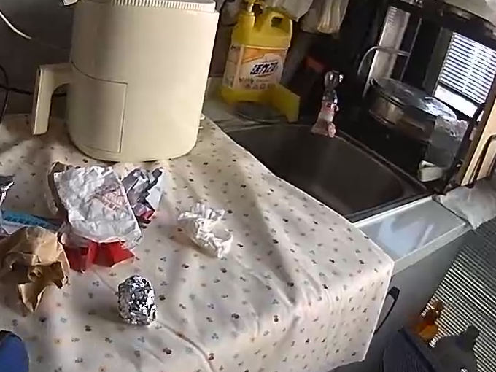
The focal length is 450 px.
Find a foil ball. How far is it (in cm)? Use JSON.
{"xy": [136, 301], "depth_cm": 41.2}
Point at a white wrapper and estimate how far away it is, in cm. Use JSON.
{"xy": [98, 201], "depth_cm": 50.4}
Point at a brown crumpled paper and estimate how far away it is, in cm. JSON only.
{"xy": [30, 262], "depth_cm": 40.7}
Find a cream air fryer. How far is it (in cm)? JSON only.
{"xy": [138, 70], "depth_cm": 59.2}
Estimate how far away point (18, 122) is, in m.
0.706
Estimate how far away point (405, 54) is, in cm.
99.7
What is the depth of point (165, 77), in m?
0.614
